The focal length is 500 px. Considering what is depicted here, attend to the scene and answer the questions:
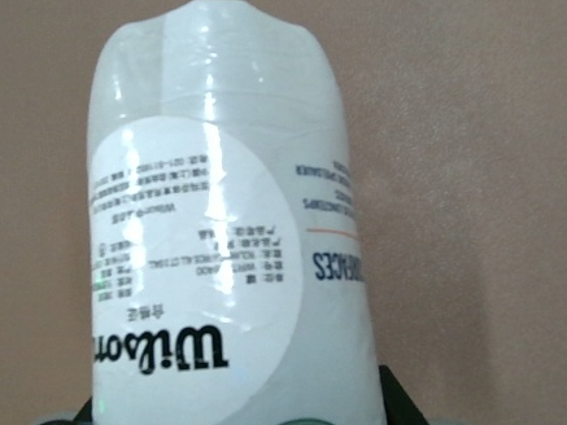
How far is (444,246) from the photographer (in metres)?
0.16

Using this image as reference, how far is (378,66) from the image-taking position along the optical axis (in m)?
0.18

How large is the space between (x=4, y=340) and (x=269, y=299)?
0.459 feet

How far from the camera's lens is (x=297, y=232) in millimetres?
111

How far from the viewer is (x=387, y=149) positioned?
174mm

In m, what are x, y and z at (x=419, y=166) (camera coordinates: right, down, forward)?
(0.046, -0.016, 0.170)

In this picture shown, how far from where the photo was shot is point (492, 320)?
15.5 centimetres

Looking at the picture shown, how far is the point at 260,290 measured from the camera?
0.10 m

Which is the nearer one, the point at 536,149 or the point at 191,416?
the point at 191,416

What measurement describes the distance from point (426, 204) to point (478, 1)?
77mm

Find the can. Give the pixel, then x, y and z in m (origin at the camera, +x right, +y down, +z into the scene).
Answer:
(219, 268), at (-0.013, 0.012, 0.105)

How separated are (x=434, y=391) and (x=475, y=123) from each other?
0.09 meters

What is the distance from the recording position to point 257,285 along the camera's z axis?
10.5 centimetres

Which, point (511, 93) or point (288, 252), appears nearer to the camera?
point (288, 252)

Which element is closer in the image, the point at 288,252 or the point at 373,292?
the point at 288,252

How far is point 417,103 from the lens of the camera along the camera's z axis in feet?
0.57

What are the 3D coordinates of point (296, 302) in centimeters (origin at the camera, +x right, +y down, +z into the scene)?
(0.3, 1.9, 10.6)
